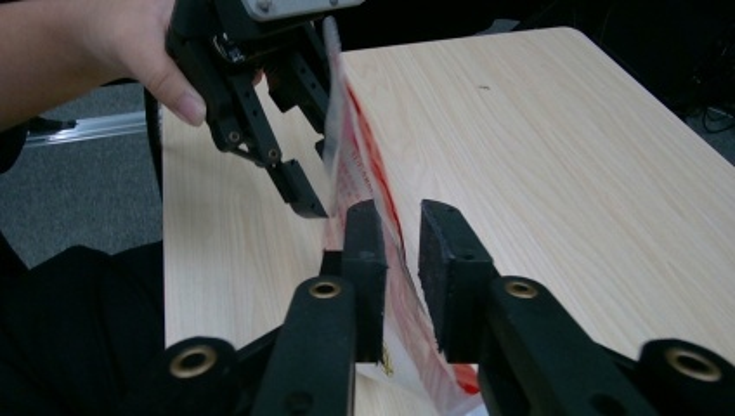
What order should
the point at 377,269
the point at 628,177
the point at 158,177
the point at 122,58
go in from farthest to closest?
the point at 628,177
the point at 158,177
the point at 122,58
the point at 377,269

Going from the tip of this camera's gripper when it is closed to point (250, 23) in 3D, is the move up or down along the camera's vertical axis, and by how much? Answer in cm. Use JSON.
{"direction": "up", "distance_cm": 8.8}

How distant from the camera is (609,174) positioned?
0.396 meters

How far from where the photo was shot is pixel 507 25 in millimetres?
1485

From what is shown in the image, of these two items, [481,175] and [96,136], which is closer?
[481,175]

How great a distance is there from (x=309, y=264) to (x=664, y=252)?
325 millimetres

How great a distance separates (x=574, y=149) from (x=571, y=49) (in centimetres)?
20.8

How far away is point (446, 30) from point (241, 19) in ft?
4.322

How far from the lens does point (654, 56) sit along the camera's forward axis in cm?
123.5

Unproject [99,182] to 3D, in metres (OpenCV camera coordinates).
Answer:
(-0.784, -0.076, 1.099)

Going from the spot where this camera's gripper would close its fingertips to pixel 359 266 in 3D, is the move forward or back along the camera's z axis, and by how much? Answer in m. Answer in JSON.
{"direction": "back", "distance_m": 0.036}

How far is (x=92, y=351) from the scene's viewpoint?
32.6cm

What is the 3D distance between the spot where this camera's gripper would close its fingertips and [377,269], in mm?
37

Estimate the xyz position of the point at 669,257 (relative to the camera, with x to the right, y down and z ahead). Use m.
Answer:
(0.279, 0.045, 0.342)

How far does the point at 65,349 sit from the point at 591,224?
1.604 ft

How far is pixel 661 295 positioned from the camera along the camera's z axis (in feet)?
1.047

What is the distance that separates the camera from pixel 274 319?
287mm

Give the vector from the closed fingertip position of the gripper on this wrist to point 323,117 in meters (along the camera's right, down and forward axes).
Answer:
(-0.035, -0.063, 0.114)

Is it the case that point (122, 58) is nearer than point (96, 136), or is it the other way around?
point (122, 58)

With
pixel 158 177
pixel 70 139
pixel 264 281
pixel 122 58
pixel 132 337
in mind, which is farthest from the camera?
pixel 70 139

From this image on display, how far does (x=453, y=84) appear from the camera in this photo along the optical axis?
1.530ft

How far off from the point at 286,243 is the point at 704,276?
1.220 ft

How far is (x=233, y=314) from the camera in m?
0.287

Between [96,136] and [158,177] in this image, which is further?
[96,136]

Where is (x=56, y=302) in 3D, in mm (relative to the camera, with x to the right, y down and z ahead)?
(-286, 87, 345)

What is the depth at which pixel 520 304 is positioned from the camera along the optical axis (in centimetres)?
6.7

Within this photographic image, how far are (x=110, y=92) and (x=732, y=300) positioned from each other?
63.30 inches
